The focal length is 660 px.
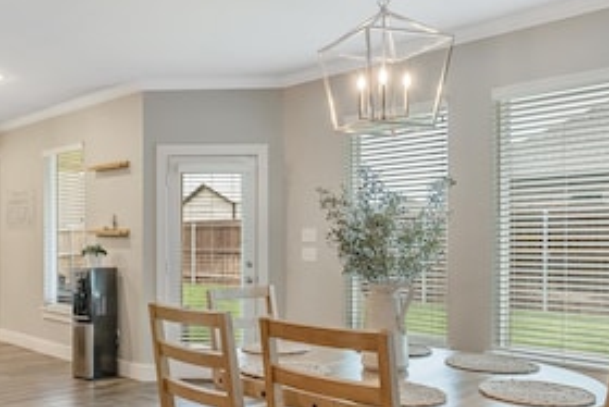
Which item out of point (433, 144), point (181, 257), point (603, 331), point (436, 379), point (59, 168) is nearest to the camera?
point (436, 379)

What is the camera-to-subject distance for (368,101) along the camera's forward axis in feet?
9.53

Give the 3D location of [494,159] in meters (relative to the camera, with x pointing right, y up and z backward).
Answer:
(1.20, 0.27, -4.57)

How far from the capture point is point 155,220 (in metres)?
5.72

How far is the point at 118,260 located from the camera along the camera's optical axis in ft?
19.5

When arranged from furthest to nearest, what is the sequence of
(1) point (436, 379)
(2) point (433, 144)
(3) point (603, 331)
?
(2) point (433, 144), (3) point (603, 331), (1) point (436, 379)

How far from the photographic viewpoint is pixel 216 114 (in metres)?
5.83

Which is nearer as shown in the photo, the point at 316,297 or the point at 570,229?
the point at 570,229

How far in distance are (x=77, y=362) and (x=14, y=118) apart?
321cm

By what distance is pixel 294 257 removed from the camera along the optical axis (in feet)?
18.6

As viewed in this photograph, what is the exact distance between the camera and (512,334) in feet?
14.6

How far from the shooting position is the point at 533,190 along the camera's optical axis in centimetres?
443

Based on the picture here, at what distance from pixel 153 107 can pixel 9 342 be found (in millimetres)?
3650

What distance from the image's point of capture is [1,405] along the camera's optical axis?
15.0 ft

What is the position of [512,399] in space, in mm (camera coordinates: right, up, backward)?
(652, -637, -2205)

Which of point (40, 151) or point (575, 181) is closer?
point (575, 181)

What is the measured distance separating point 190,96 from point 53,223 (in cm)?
237

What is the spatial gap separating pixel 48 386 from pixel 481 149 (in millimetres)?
3874

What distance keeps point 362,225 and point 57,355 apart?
5104 mm

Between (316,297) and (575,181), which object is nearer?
(575,181)

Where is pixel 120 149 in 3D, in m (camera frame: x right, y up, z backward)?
(-1.72, 0.50, -5.96)

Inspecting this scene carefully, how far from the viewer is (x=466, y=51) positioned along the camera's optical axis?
15.7ft

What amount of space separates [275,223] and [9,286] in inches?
148
